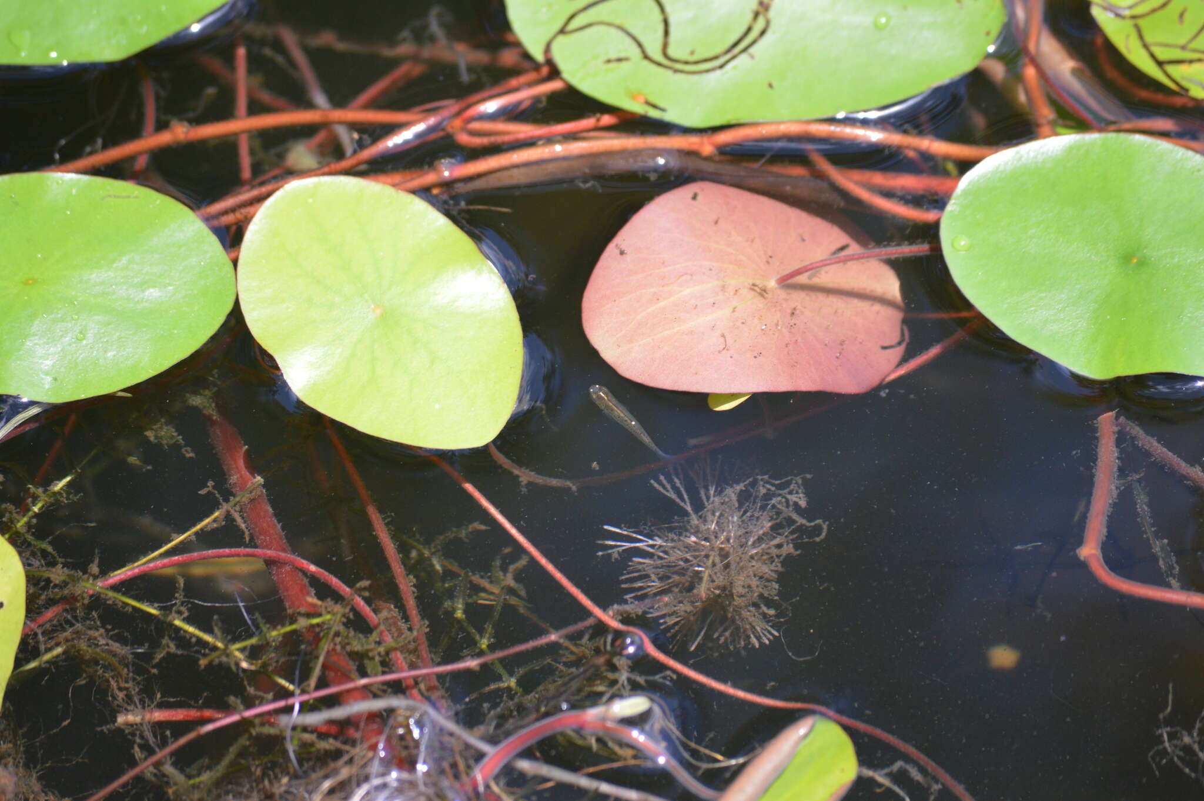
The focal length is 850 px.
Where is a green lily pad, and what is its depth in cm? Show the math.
Location: (381, 312)
Opposite edges: (260, 211), (508, 418)
Size in the image = sqrt((508 - 260)**2 + (418 - 211)**2) = 323 px
Physical size ~ 6.2 cm
Depth = focal length * physical size / size in the image = 850 * 6.2 / 323 = 16.3 cm
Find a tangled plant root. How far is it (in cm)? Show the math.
Location: (718, 558)
Opposite edges: (653, 611), (802, 486)
Size in the image = sqrt((802 - 653)**2 + (611 - 486)**2) = 194 px
Physical size ~ 3.9 cm
Depth = focal length * physical size / size in the image = 850 * 3.9 / 194 = 17.1 cm
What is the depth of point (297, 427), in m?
0.18
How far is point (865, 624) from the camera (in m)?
0.17
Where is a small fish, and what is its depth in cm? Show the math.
Location: (622, 417)
Opposite edges: (590, 387), (666, 459)
Size in the image = sqrt((666 - 590)**2 + (459 - 387)**2) = 105 px
Physical size ~ 2.2 cm
Depth = focal length * physical size / size in the image = 850 * 2.2 / 105 = 17.8 cm
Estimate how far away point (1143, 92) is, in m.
0.21
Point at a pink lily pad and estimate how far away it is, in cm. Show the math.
Location: (733, 300)
Opposite edges: (591, 276), (902, 321)
Size in the image = sqrt((902 - 591)**2 + (321 - 276)**2) = 314 px
Physical size ~ 6.5 cm
Depth = focal length * physical size / size in the image = 850 * 6.5 / 314 = 17.6 cm
